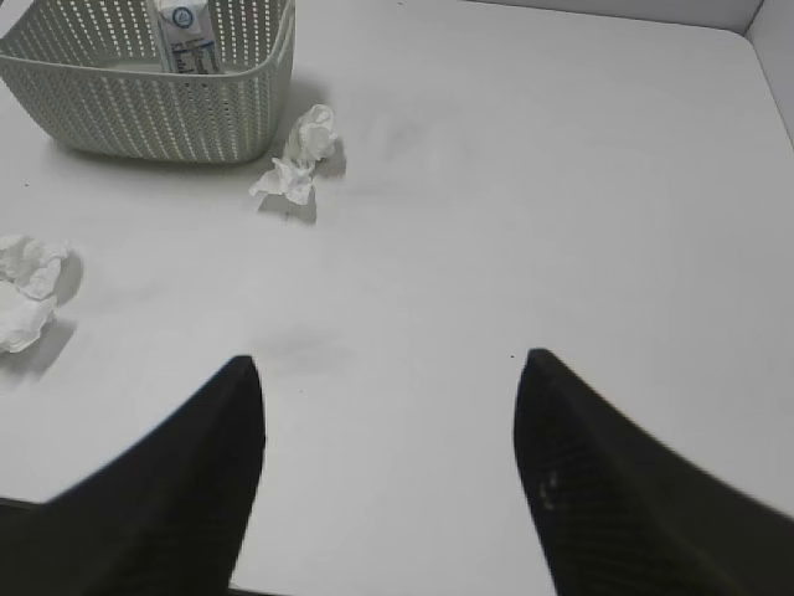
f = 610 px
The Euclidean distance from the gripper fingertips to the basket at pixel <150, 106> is 36.9 centimetres.
